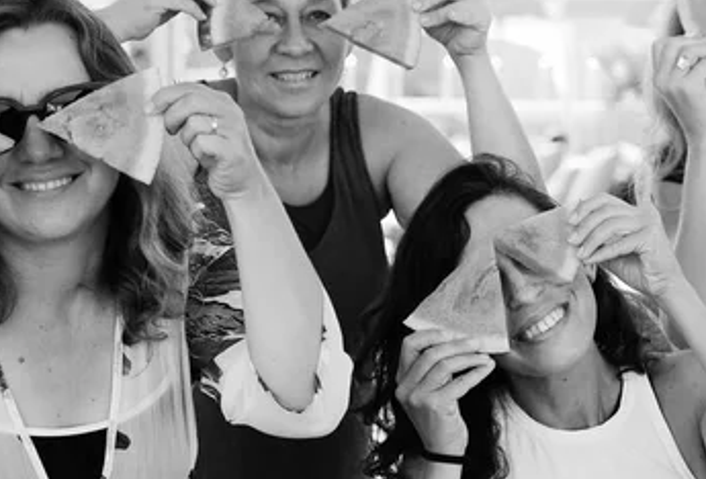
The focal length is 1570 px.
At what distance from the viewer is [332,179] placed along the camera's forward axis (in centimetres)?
314

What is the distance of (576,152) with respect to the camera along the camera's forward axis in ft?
47.9

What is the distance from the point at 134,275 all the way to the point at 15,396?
0.84 ft

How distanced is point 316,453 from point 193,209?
84cm

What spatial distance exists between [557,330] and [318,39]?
2.70 feet

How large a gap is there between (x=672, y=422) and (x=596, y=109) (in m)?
13.0

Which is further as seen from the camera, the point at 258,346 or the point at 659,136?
the point at 659,136

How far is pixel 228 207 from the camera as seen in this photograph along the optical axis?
222cm

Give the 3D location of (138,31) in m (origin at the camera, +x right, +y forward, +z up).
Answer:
(-0.38, 2.82, 0.37)

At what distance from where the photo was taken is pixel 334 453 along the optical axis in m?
3.23

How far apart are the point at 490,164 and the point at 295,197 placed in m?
0.53

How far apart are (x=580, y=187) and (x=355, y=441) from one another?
20.8ft

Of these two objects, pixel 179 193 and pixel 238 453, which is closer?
pixel 179 193

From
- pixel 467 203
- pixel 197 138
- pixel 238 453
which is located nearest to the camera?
pixel 197 138

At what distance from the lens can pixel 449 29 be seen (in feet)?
9.82

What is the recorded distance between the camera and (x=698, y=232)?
3.02 m

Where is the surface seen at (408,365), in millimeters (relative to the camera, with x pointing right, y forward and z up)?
(87, 2463, -197)

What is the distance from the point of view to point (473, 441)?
2.59m

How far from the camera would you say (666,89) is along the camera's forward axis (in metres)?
3.00

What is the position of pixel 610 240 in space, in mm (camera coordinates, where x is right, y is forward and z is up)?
(397, 2409, -2)

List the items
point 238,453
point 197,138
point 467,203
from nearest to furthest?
point 197,138 → point 467,203 → point 238,453

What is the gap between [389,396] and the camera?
2.63 metres

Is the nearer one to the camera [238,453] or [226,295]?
[226,295]
